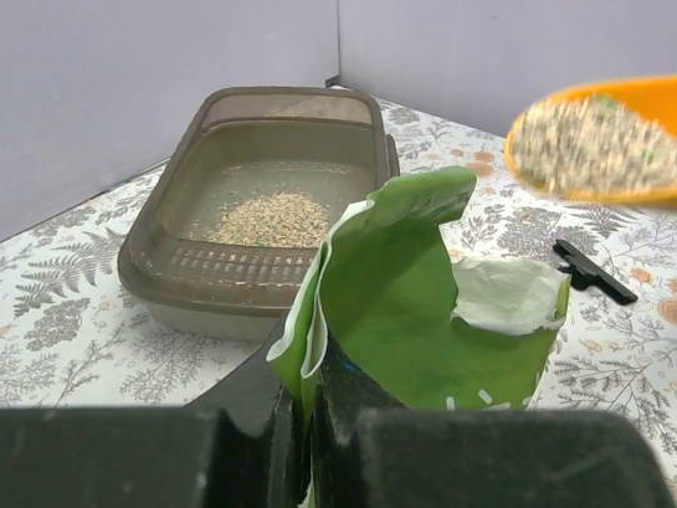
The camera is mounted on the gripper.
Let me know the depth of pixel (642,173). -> Maybe 16.8 cm.
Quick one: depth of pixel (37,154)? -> Estimated at 59.6 cm.
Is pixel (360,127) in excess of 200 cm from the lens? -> No.
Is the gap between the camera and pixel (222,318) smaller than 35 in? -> Yes.
